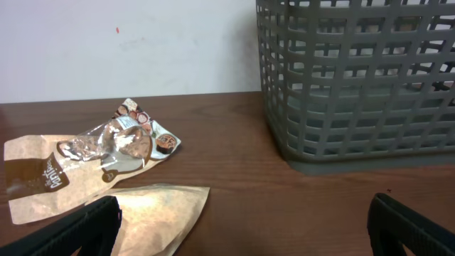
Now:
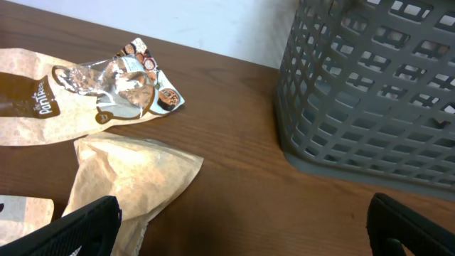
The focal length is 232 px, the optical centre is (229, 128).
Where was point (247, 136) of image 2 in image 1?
[248, 157]
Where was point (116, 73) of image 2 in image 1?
[114, 133]
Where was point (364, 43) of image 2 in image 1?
[312, 37]
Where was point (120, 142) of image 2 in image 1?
[127, 192]
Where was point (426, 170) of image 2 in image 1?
[427, 136]
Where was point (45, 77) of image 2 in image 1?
[52, 154]
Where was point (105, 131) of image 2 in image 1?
[113, 187]
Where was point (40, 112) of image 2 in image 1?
[52, 186]
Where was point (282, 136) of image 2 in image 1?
[281, 147]
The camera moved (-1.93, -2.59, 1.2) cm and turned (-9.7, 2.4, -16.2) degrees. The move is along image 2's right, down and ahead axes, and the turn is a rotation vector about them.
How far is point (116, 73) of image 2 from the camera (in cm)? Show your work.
Same point in image 1: (114, 133)
Lens distortion: small
Without the rotation = (114, 133) rotated by (9.7, -2.4, 16.2) degrees = (108, 58)
Shift in y = 58 − 73 = -15 px
Pixels from centre = 58 − 128 = -70 px
Depth = (focal length × move down − pixels from centre × move ahead) ÷ shift = (232 × (-2.59) − (-70) × 1.2) ÷ (-15) = (-600.88 − (-84)) ÷ (-15) = -516.88 ÷ (-15) = 34.5 cm
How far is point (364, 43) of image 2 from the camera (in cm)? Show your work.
Same point in image 1: (312, 37)
Lens distortion: small
Without the rotation = (312, 37) rotated by (9.7, -2.4, 16.2) degrees = (336, 19)
Shift in x = 336 − 364 = -28 px
Pixels from centre = 336 − 229 = 107 px
Depth = (focal length × move right − pixels from centre × move ahead) ÷ shift = (232 × (-1.93) − 107 × 1.2) ÷ (-28) = (-447.76 − 128.4) ÷ (-28) = -576.16 ÷ (-28) = 20.6 cm
